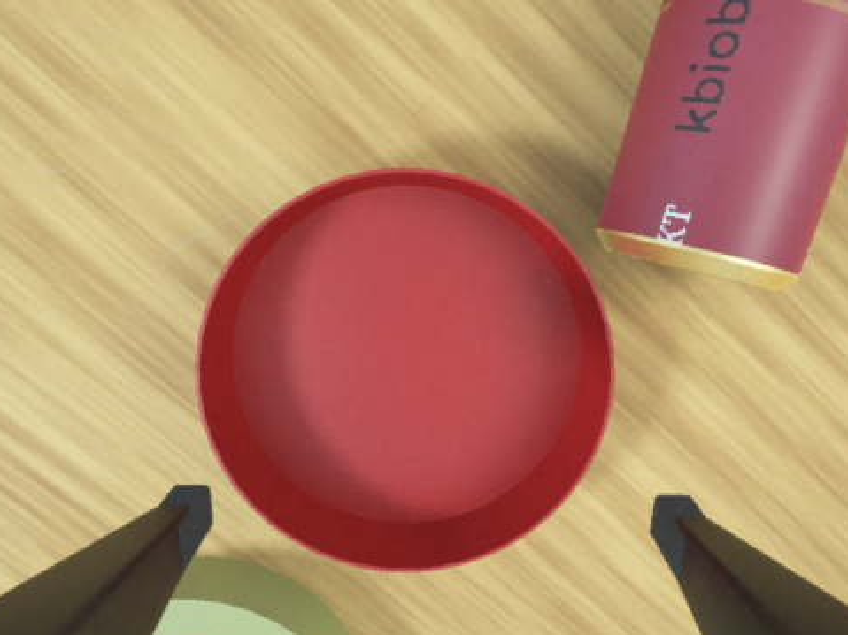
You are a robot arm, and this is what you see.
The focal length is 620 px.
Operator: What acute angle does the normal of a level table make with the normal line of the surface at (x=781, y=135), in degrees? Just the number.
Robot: 1
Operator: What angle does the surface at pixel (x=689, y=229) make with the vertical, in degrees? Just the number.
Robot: 62
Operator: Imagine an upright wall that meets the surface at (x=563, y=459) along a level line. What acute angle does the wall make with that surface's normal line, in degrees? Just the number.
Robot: 83
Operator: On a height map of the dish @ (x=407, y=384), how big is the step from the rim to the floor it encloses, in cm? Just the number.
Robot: 2.3
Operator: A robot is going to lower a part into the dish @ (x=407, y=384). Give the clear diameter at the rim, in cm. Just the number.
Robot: 11.6
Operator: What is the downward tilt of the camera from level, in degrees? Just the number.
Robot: 80
